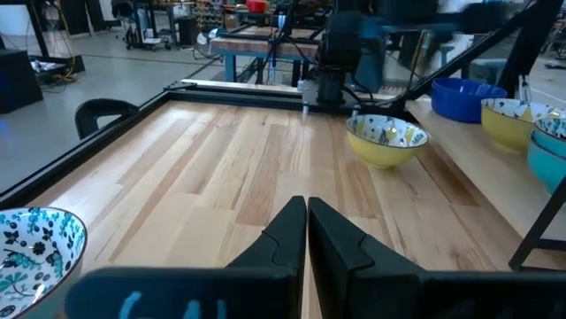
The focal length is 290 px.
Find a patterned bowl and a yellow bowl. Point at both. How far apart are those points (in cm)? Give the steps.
Patterned bowl: at (44, 231), depth ≈ 23.3 cm
Yellow bowl: at (395, 134), depth ≈ 45.5 cm
Offset across the image ≈ 38.8 cm
Depth offset = 45.5 - 23.3 = 22.2 cm
Total distance = √(offset across the image² + depth offset²) = √(38.8² + 22.2²) = 44.7 cm
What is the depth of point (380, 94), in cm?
68.5
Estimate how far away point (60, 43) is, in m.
3.813
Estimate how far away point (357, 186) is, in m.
0.387
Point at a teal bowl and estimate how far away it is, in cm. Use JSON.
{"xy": [546, 163], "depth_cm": 28.2}
